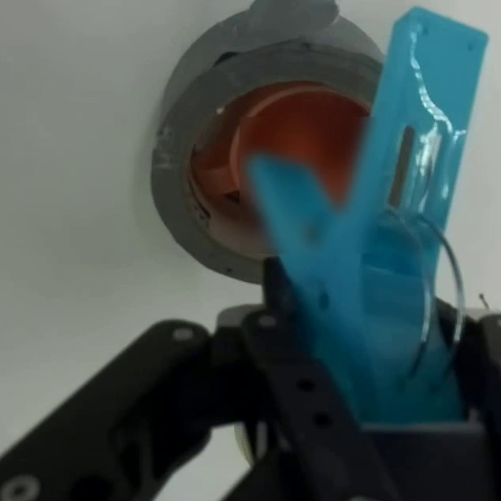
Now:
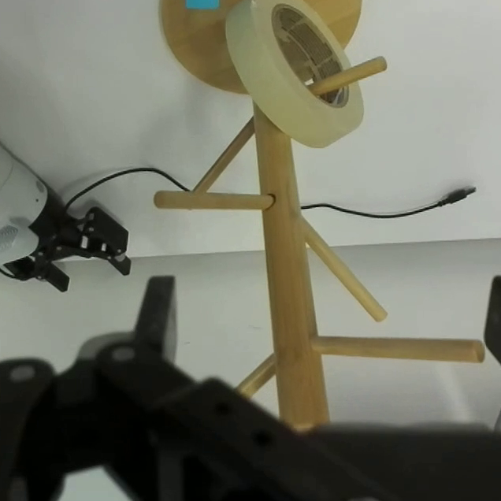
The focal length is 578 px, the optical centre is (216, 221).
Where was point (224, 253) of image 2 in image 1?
out of view
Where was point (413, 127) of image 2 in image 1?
out of view
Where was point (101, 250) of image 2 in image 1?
out of view
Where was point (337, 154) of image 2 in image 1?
out of view
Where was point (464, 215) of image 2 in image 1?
out of view
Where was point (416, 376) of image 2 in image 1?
out of view
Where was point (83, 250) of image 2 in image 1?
out of view
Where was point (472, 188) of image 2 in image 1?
out of view
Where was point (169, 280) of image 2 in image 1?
on the gripper
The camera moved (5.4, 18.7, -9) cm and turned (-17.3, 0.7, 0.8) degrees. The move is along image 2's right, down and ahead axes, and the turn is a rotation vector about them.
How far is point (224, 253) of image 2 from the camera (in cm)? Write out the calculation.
In image 1: out of view, so can't triangulate
Depth ~ 77.0 cm
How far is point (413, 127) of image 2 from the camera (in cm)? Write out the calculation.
In image 1: out of view, so can't triangulate
Depth ~ 58.3 cm
